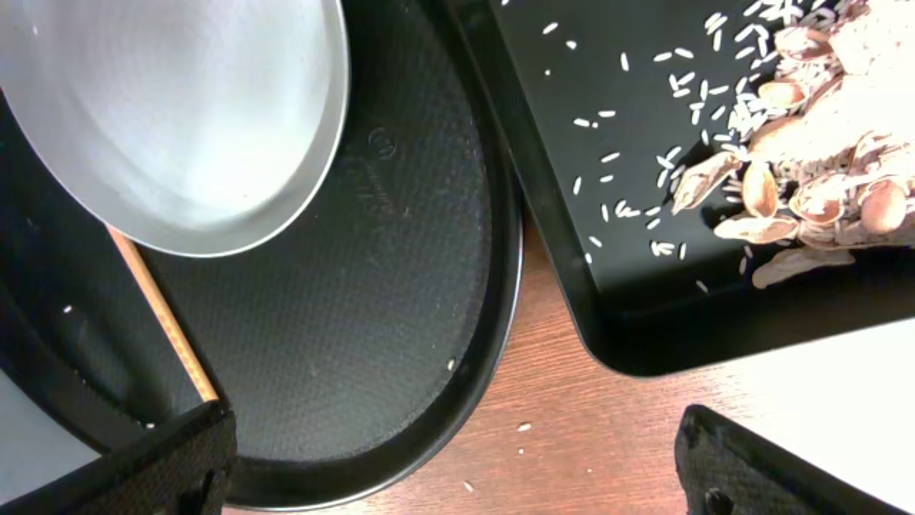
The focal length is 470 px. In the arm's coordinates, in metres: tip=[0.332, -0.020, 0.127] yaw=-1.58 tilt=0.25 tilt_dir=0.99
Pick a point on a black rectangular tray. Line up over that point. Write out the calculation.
Black rectangular tray: pixel (601, 288)
Spot straight below the gripper: (511, 262)
Offset right in the image ≈ 0.040 m
Offset up in the image ≈ -0.016 m
Image right, in the arm's axes = (cos(yaw), sin(yaw)) = (cos(-1.58), sin(-1.58)) = (-0.009, -1.000)
Image up, in the arm's axes = (-sin(yaw), cos(yaw)) = (1.000, -0.009)
Move = offset right × image right + offset up × image up = 0.040 × (-0.009, -1.000) + (-0.016) × (1.000, -0.009) = (-0.016, -0.040) m
Target = tip + move = (0.332, -0.020) + (-0.016, -0.040) = (0.316, -0.060) m
Length of the move = √((-0.016)² + (-0.040)²) = 0.043 m
Lined up before moving (within 0.02 m)? 0.043 ≥ 0.02, so no
